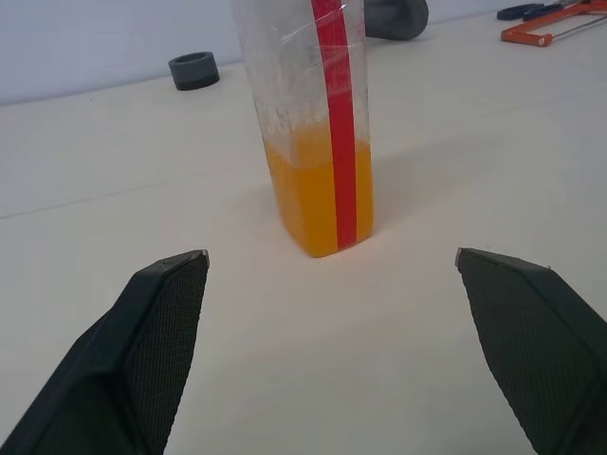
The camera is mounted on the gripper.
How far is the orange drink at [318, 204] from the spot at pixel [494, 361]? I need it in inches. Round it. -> 5 inches
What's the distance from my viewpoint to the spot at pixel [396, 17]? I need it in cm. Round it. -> 52 centimeters
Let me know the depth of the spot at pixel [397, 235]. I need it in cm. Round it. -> 22 centimeters
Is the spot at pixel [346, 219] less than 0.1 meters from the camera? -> No
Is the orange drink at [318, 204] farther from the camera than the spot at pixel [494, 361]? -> Yes
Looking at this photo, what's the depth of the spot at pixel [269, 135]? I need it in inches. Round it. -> 8 inches
